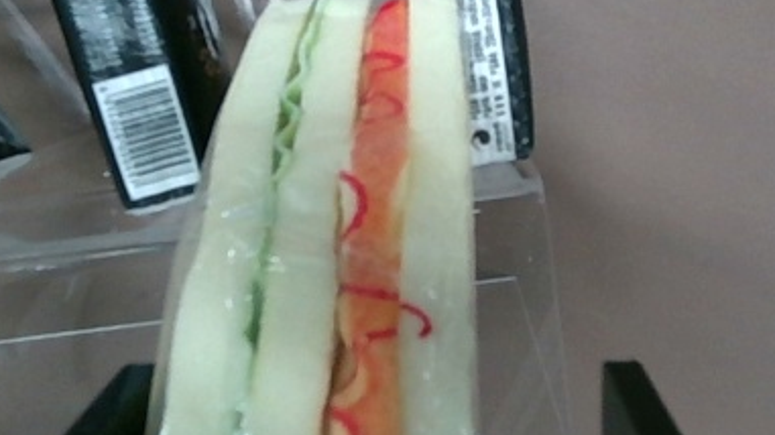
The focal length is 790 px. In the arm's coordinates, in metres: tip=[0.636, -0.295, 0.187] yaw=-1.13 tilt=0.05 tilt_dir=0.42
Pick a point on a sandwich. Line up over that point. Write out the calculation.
Sandwich: pixel (330, 307)
Spot straight below the gripper: (391, 373)
Offset right in the picture: about -0.008 m
Offset up in the picture: about 0.020 m
Picture right, in the arm's axes = (cos(yaw), sin(yaw)) = (cos(-1.13), sin(-1.13)) = (0.427, -0.904)
Picture up, in the arm's axes = (-sin(yaw), cos(yaw)) = (0.904, 0.427)
Move = offset right * picture right + offset up * picture up = -0.008 * (0.427, -0.904) + 0.020 * (0.904, 0.427) = (0.015, 0.016) m
Goal = tip + move = (0.636, -0.295) + (0.015, 0.016) = (0.651, -0.279) m
Length of the move = sqrt(0.015^2 + 0.016^2) = 0.022 m
Lined up to begin with (within 0.02 m)? 0.022 >= 0.02, so no
